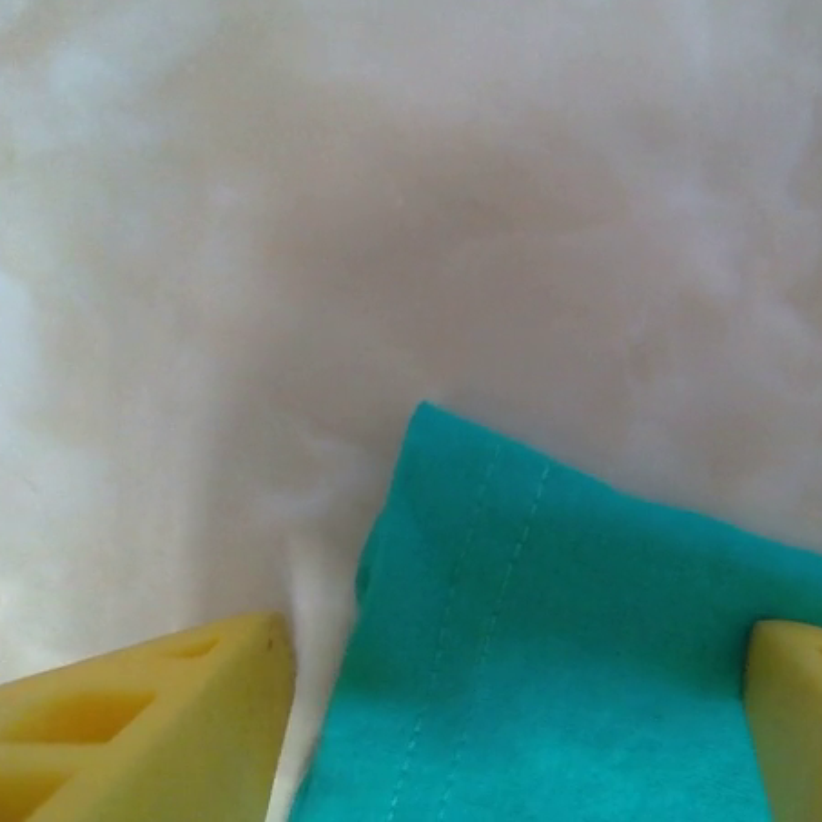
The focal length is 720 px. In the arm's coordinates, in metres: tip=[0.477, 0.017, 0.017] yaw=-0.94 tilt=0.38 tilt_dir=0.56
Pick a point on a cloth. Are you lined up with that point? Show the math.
Cloth: pixel (547, 650)
Going straight down, the gripper lands at: (518, 653)
Gap right in the image ≈ 0.003 m
Gap up in the image ≈ 0.001 m
Image right, in the arm's axes = (cos(yaw), sin(yaw)) = (cos(-0.94), sin(-0.94)) = (0.590, -0.808)
Image up, in the arm's axes = (-sin(yaw), cos(yaw)) = (0.808, 0.590)
Move = gap right × image right + gap up × image up = 0.003 × (0.590, -0.808) + 0.001 × (0.808, 0.590) = (0.003, -0.002) m
New position = tip + move = (0.477, 0.017) + (0.003, -0.002) = (0.480, 0.015) m
Distance to move = √(0.003² + (-0.002)²) = 0.004 m
Lined up (within 0.02 m)? 0.004 < 0.02, so yes
